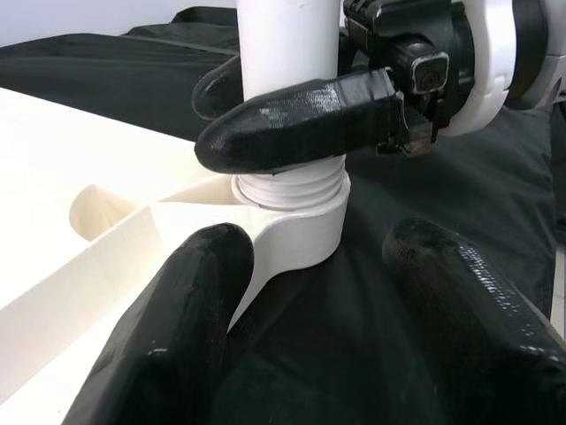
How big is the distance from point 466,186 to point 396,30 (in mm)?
139

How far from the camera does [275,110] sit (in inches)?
4.53

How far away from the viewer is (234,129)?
11.8 cm

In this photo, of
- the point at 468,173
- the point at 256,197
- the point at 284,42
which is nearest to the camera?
the point at 284,42

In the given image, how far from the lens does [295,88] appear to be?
0.117 metres

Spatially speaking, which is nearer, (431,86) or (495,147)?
(431,86)

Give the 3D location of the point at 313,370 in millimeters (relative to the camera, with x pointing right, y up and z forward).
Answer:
(9, -56, 126)

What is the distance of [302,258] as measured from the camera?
16.4 centimetres

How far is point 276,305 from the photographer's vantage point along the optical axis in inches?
5.87

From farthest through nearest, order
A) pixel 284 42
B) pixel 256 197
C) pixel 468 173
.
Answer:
1. pixel 468 173
2. pixel 256 197
3. pixel 284 42

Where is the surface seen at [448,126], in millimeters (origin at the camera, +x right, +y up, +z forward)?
(66, 34, 146)

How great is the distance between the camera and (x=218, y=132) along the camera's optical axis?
0.121 metres

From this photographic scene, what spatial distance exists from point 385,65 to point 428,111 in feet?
0.079

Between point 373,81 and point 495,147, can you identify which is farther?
point 495,147

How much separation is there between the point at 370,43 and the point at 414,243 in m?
0.080

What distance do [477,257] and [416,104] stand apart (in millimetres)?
70

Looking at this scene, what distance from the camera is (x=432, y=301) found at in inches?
2.86

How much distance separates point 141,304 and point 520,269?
181 millimetres

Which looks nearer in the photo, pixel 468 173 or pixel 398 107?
pixel 398 107

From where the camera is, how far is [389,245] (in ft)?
0.317

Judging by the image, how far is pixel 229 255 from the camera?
0.278 ft

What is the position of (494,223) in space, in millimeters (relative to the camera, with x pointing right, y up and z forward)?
(116, -7, 200)

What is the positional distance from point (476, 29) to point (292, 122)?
0.222 ft
